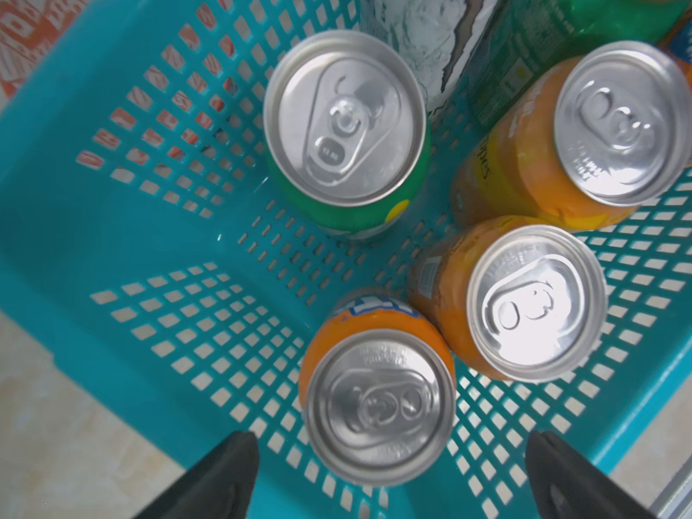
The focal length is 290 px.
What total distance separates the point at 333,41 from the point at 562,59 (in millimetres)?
105

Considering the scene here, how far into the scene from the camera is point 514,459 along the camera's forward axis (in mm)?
136

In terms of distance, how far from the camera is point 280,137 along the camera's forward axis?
9.9 centimetres

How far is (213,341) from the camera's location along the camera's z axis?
0.509 feet

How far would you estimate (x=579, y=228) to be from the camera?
110 millimetres

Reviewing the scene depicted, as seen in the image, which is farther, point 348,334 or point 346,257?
point 346,257

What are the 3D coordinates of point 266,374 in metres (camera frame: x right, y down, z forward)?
(-0.042, 0.059, 0.162)

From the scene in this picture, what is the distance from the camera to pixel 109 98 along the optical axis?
0.124m

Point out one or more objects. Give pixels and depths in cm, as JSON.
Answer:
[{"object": "orange aluminium can", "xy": [381, 407], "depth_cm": 10.0}]

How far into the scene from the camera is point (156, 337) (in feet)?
0.449

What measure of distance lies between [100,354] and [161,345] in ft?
0.075

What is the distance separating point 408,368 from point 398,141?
0.237 ft

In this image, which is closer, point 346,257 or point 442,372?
point 442,372

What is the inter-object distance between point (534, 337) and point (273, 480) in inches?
4.51

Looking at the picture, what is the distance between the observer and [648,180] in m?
0.092

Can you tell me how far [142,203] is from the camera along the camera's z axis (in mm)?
159

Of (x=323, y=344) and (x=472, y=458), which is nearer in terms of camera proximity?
(x=323, y=344)

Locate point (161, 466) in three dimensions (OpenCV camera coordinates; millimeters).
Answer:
(-133, 141, 224)
